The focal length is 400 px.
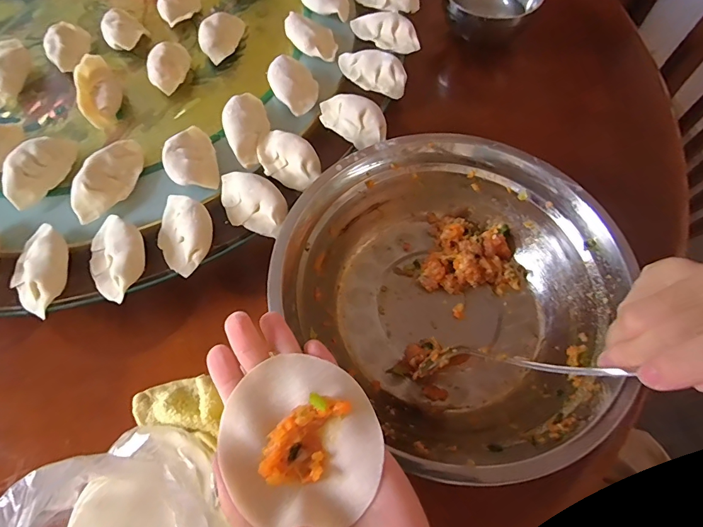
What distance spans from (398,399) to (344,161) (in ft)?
0.61

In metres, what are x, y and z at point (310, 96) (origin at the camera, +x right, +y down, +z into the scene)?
(-0.038, -0.155, 0.370)

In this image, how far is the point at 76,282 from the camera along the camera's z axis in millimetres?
292

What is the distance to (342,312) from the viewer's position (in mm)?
327

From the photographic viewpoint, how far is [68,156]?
34.1 centimetres

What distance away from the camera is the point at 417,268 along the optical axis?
0.34 metres

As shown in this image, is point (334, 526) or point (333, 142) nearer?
point (334, 526)

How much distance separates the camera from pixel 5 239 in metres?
0.31

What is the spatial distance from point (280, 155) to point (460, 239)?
170 mm

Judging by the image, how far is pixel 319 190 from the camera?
30.5 cm

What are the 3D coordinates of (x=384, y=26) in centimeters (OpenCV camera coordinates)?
(3.4, -24.1, 40.5)

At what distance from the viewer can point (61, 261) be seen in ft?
0.96

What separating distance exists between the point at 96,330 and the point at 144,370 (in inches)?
2.29

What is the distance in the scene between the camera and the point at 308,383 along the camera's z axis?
19.8 cm

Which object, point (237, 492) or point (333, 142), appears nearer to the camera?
point (237, 492)

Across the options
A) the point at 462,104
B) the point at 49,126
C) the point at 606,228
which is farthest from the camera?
the point at 462,104

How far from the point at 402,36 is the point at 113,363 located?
0.40 m

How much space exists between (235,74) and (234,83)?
0.53 inches

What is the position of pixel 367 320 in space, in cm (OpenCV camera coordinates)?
(1.3, 4.7, 32.8)

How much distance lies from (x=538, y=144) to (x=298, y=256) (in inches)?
13.09

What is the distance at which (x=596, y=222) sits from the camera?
0.955ft

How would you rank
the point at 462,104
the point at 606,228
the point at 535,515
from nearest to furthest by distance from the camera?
1. the point at 606,228
2. the point at 535,515
3. the point at 462,104
